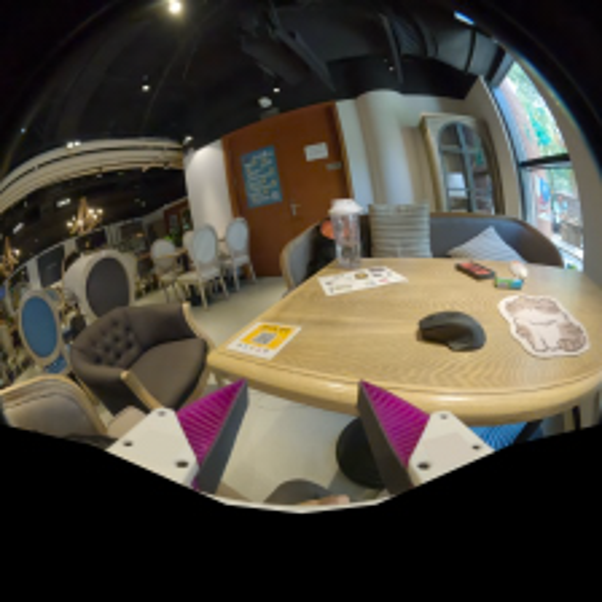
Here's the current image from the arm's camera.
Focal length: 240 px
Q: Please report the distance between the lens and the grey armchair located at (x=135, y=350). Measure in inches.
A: 37.8
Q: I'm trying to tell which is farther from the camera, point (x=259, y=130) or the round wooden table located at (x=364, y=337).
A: point (x=259, y=130)
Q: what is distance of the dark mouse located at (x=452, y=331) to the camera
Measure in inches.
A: 11.3
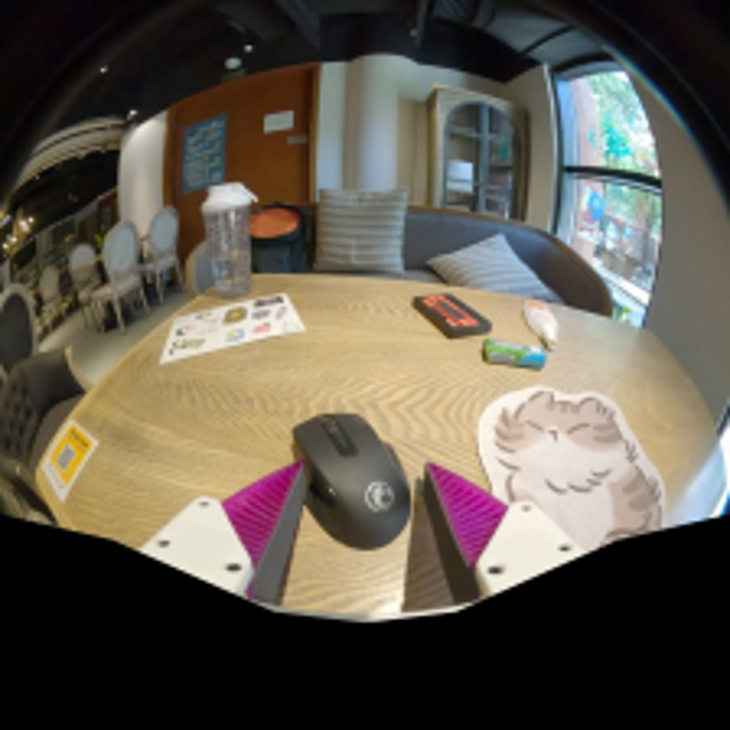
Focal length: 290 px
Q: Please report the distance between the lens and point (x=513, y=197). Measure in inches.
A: 79.1
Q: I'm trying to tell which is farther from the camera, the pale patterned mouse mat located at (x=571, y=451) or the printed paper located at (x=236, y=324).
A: printed paper
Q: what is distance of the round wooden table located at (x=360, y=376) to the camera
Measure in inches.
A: 12.3
